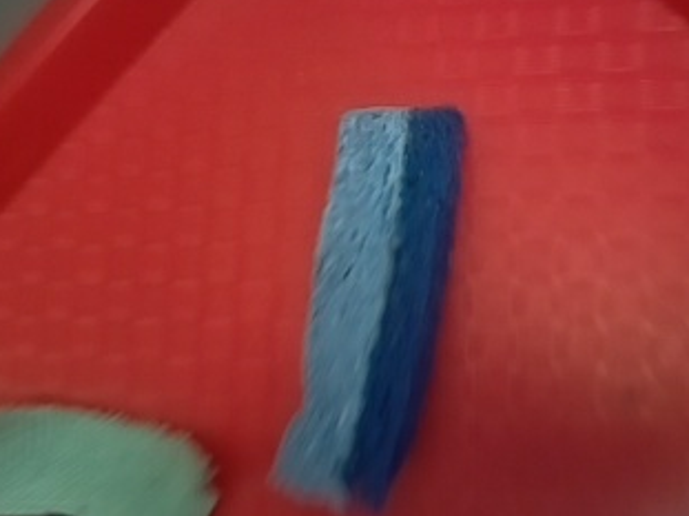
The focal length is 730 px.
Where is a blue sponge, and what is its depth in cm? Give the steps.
Pixel: (379, 306)
Opposite edges: (337, 506), (411, 110)
Span in pixels = √((411 − 337)² + (506 − 110)²) = 403 px
Actual span ≈ 8.9 cm
Distance = focal length × actual span / span in pixels = 730 × 8.9 / 403 = 16.1 cm
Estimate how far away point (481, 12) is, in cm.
17.3
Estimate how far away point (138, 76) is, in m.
0.190
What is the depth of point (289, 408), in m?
0.174
